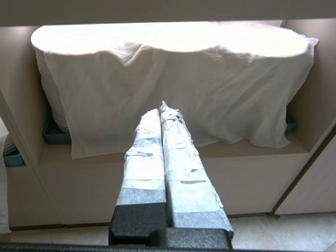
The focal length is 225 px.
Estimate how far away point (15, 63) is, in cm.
53.2
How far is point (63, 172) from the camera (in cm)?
65.6
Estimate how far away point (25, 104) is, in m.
0.580
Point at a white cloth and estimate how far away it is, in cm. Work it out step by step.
Position in the image: (168, 88)
Endpoints: (46, 93), (302, 85)
Apparent size = √((302 - 46)² + (93 - 85)²) = 256 px
Physical size ≈ 71.7 cm
Distance from the camera = focal length × physical size / apparent size = 225 × 71.7 / 256 = 63.0 cm
